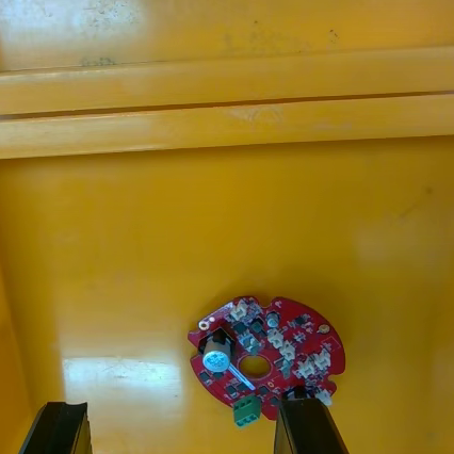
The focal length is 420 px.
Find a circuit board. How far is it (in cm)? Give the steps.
Location: (265, 356)
Edges: (196, 376), (338, 336)
Apparent span = sqrt((338 - 196)**2 + (376 - 336)**2) = 148 px
Actual span ~ 9.1 cm
Depth = focal length * actual span / apparent span = 420 * 9.1 / 148 = 25.8 cm
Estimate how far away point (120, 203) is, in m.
0.237
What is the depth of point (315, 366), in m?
0.249
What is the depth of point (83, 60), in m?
0.215
